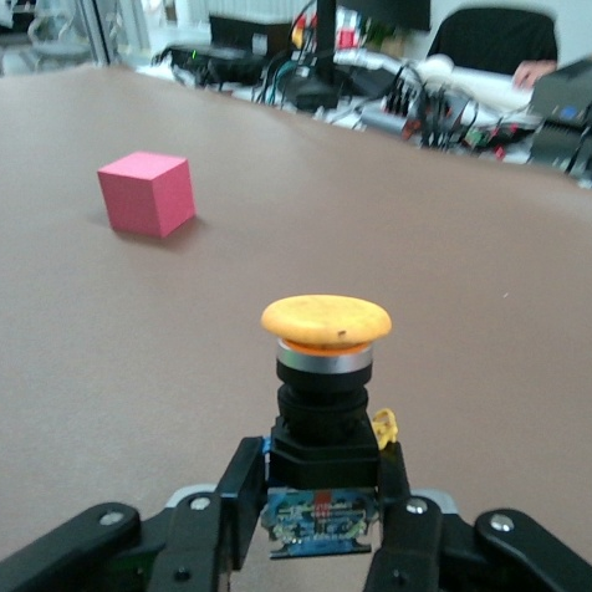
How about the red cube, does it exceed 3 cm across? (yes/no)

yes

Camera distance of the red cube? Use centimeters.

42.9

